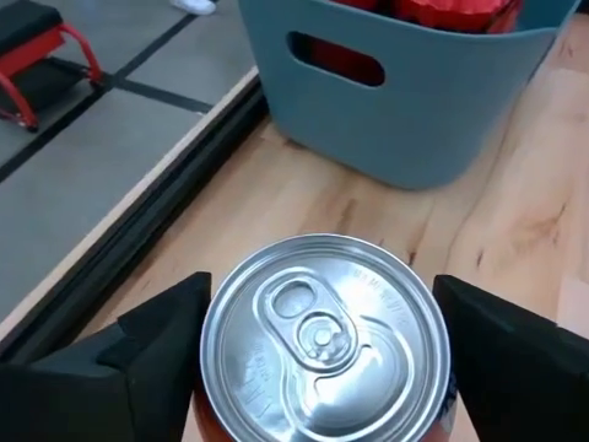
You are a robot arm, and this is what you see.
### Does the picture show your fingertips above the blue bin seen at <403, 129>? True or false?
False

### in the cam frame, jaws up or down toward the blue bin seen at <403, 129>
up

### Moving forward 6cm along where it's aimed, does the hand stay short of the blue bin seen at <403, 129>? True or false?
True

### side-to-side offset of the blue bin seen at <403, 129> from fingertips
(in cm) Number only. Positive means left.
-5.3

